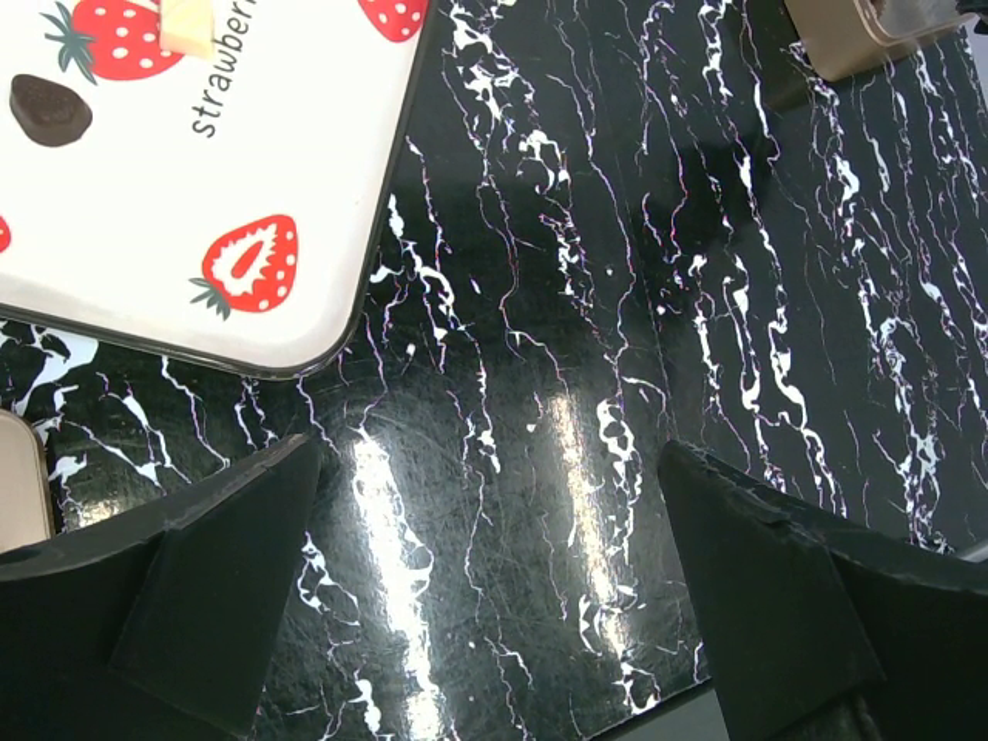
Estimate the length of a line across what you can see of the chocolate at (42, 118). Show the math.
True size: about 3.2 cm
Edge pixels: (32, 140), (60, 84)
Size in the image = sqrt((60 - 32)^2 + (140 - 84)^2) = 63 px
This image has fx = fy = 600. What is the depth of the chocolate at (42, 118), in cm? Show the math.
Depth = focal length * true size / size in the image = 600 * 3.2 / 63 = 30.5 cm
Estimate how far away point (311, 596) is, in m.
0.318
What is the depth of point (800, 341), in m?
0.487
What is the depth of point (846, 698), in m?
0.072
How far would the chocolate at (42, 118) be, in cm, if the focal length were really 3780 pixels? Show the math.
Depth = focal length * true size / size in the image = 3780 * 3.2 / 63 = 192.0 cm
